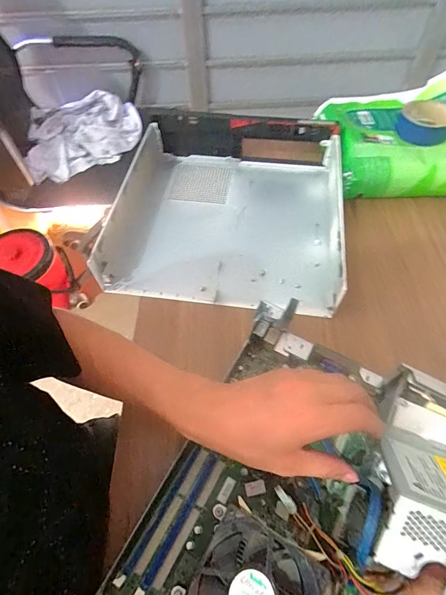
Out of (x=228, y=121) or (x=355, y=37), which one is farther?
(x=355, y=37)

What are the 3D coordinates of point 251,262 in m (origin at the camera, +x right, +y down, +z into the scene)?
(0.043, -0.054, 0.514)

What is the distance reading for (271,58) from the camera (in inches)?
46.45

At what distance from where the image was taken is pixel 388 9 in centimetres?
108.3

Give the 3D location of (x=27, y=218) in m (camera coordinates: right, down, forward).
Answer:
(-0.693, -0.280, 1.203)

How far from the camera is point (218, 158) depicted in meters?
0.634

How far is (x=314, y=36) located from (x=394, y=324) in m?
1.139

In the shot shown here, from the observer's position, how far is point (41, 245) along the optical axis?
1.109 m

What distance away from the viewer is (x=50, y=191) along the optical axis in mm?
946

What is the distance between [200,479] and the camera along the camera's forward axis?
35.7cm

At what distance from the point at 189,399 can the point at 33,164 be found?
93.6 centimetres

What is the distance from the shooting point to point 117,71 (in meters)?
1.080

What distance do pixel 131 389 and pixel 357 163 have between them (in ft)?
1.595

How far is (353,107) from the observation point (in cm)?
64.5

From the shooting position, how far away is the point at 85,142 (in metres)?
0.969

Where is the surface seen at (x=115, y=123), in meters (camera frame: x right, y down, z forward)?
(-0.333, -0.539, 1.053)

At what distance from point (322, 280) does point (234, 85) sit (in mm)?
1074

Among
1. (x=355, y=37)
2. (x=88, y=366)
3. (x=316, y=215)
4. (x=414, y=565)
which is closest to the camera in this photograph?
(x=414, y=565)

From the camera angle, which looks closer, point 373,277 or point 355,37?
point 373,277

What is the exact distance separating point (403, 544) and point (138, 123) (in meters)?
1.211

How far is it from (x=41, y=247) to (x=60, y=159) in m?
0.307

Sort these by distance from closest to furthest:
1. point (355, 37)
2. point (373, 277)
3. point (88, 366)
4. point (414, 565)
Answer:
point (414, 565)
point (88, 366)
point (373, 277)
point (355, 37)

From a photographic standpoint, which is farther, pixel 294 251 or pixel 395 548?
pixel 294 251
